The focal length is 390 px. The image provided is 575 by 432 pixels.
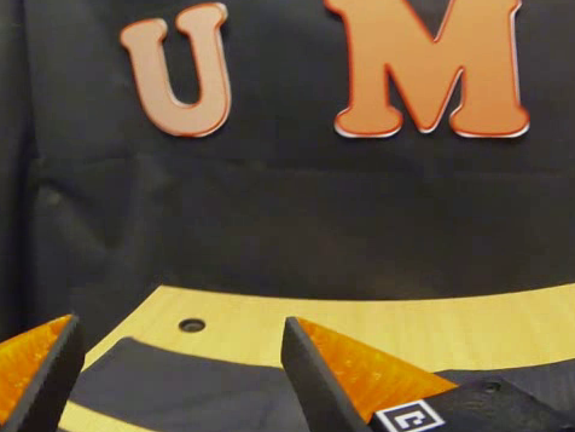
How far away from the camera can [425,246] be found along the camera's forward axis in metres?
0.831

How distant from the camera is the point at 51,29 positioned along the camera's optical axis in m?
0.752

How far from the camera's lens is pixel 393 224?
82.3 centimetres

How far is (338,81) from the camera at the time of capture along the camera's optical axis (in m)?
0.719

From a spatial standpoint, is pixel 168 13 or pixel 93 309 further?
pixel 93 309

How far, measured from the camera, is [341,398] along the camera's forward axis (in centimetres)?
9.8

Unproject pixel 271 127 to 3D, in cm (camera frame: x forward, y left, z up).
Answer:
(77.8, 3.0, 20.4)

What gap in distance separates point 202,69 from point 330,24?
0.293 m

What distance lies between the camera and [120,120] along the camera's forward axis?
2.750ft

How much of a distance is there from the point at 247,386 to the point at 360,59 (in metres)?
0.684

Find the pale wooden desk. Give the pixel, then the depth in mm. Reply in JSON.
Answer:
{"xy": [436, 324], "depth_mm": 731}

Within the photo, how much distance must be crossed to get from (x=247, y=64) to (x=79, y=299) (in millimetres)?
871

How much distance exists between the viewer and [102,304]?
101.2 cm

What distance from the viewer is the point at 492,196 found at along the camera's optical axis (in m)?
0.737

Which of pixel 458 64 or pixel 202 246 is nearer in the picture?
pixel 458 64

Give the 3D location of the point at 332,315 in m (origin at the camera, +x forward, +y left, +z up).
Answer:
(0.796, -0.104, -0.236)

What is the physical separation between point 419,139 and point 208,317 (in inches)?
23.32

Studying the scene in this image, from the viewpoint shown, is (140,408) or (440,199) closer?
(140,408)
